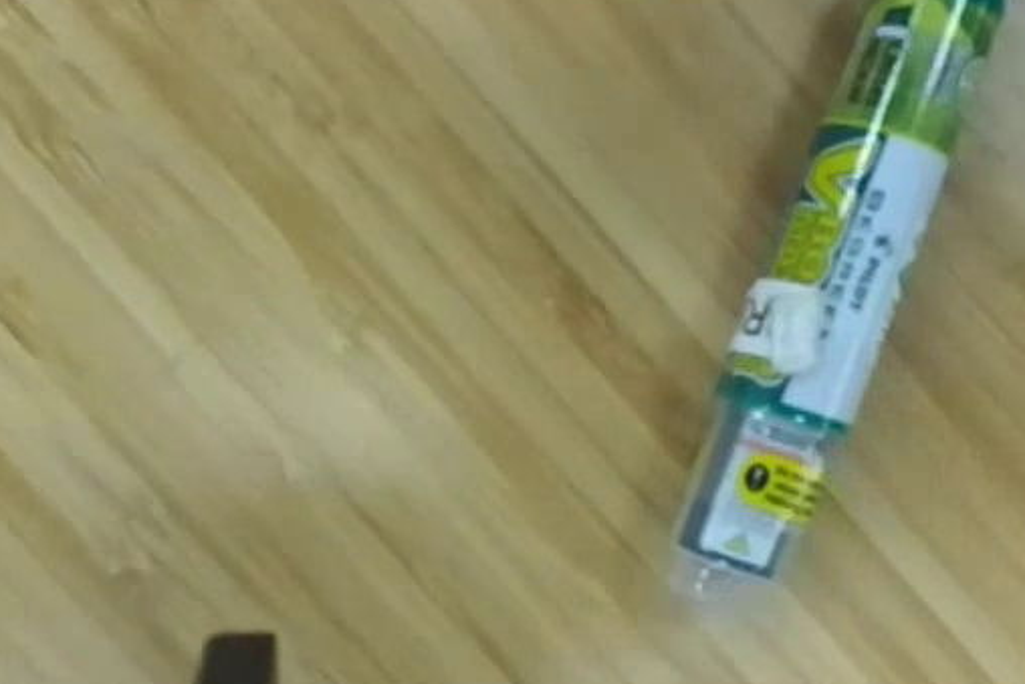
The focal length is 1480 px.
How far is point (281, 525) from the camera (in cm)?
25.4
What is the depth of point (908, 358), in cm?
24.7
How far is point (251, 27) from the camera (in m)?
0.24
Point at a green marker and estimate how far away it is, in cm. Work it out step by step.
Position in the image: (802, 356)
Edges: (807, 164), (930, 210)
Size in pixels = √((930 − 807)² + (210 − 164)²) = 131 px
Actual size ≈ 2.0 cm
Depth = focal length × actual size / size in pixels = 1480 × 2.0 / 131 = 22.6 cm
